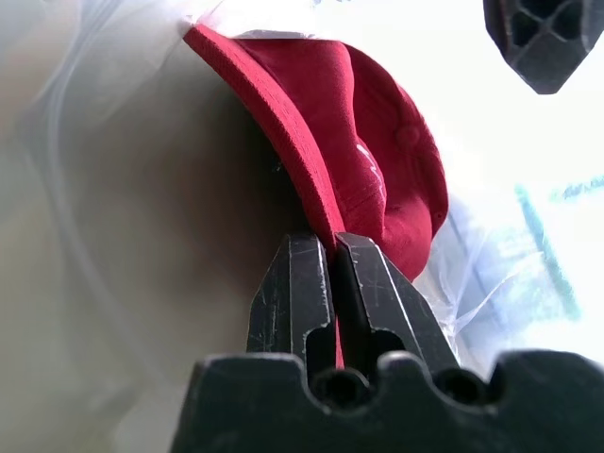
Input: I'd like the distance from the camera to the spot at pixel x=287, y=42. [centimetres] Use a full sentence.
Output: From the lens, the spot at pixel x=287, y=42 is about 14.8 centimetres away.
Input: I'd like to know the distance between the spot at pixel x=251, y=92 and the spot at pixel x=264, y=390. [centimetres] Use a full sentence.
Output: The distance of the spot at pixel x=251, y=92 from the spot at pixel x=264, y=390 is about 8.0 centimetres.
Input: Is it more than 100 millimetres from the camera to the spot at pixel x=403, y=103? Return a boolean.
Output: true
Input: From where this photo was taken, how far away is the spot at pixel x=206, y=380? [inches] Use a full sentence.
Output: The z-distance from the camera to the spot at pixel x=206, y=380 is 2.1 inches.
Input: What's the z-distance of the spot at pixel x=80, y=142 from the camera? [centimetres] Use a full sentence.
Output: The spot at pixel x=80, y=142 appears at a camera distance of 10.3 centimetres.
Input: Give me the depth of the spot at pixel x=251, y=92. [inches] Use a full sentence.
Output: In this image, the depth of the spot at pixel x=251, y=92 is roughly 4.1 inches.
